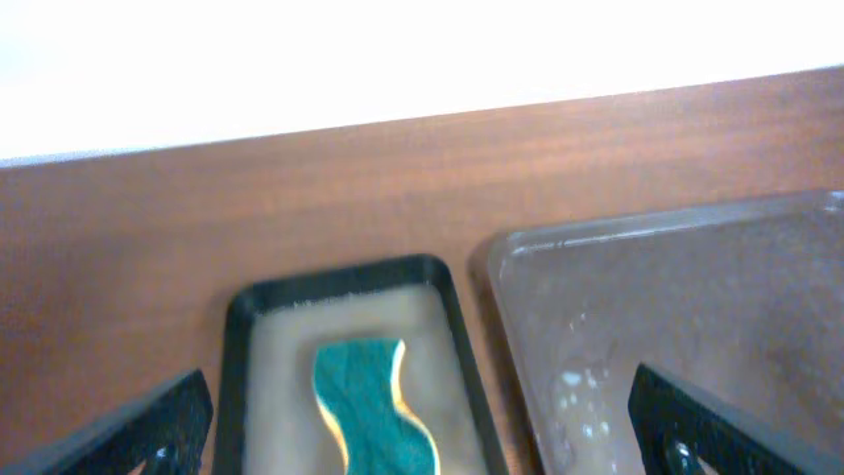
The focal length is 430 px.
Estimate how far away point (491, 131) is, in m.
0.55
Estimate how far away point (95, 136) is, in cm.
53.3
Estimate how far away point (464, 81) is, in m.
0.56
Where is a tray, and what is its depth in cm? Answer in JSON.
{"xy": [695, 290], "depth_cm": 39.1}
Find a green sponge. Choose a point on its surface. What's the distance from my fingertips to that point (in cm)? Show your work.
Where the fingertips would meet: at (419, 390), depth ≈ 9.5 cm
Green sponge: at (385, 441), depth ≈ 28.9 cm
Forward = object depth − fingertip depth = 28.9 − 9.5 = 19.4 cm
Right of the fingertips ≈ -2.5 cm
Down from the fingertips ≈ 10.3 cm
Distance = √(forward² + right² + down²) = √(19.4² + (-2.5)² + 10.3²) = 22.1 cm
